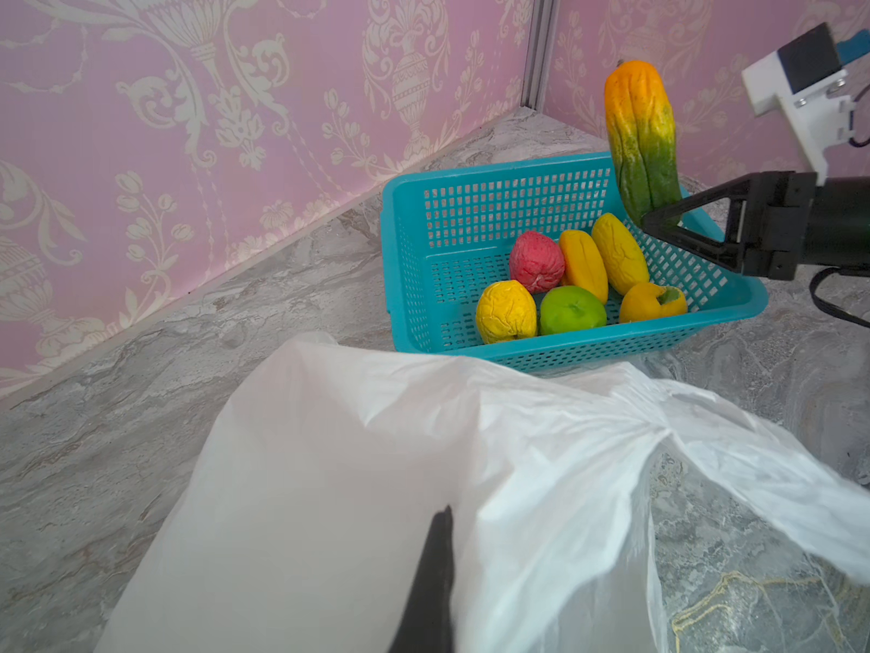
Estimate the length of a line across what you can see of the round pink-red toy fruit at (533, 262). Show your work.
Actual size ≈ 6.8 cm
Edge pixels: (511, 252), (562, 275)
Size in the image = √((562 − 511)² + (275 − 252)²) = 56 px
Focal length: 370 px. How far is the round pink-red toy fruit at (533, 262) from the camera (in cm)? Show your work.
Depth = focal length × actual size / size in the image = 370 × 6.8 / 56 = 44.9 cm
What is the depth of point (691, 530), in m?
0.326
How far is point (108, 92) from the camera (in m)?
0.357
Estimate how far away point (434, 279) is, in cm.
49.9
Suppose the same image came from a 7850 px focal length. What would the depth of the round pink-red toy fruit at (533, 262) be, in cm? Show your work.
Depth = focal length × actual size / size in the image = 7850 × 6.8 / 56 = 953.2 cm
